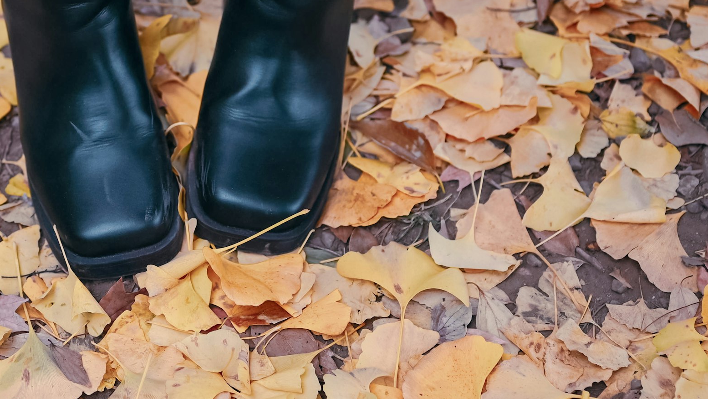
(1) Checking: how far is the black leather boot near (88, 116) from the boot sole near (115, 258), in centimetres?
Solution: 9.1 centimetres
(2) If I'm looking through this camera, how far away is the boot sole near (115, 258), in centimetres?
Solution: 89.2 centimetres
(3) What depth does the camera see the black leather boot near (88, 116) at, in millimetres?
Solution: 884 millimetres
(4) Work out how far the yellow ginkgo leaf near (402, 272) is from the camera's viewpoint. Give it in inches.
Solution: 35.2 inches
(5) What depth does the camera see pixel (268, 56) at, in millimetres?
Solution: 879 millimetres
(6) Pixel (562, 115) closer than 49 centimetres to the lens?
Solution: no
